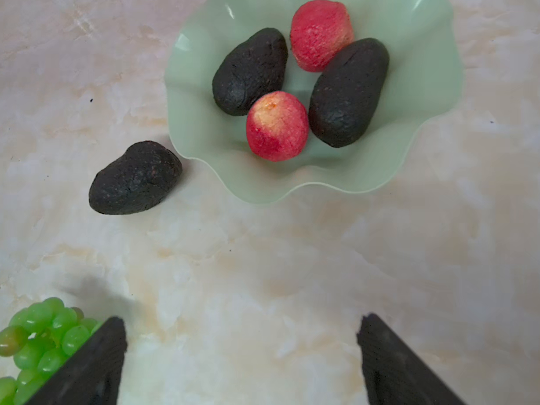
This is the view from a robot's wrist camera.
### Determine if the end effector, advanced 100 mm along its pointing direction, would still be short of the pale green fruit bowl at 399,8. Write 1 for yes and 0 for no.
1

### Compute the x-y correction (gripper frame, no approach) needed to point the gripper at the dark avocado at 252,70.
To line the gripper up with the dark avocado at 252,70 in its own frame, it should move 1 cm right and 4 cm up.

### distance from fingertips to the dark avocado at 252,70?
20 cm away.

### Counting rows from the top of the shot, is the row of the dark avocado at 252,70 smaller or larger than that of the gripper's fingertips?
The row number is smaller for the dark avocado at 252,70.

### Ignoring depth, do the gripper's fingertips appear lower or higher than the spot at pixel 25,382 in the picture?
In the picture, the gripper's fingertips appear higher than the spot at pixel 25,382.

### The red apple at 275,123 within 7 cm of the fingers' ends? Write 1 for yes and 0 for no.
0

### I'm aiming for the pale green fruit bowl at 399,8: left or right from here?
It's right for the pale green fruit bowl at 399,8.

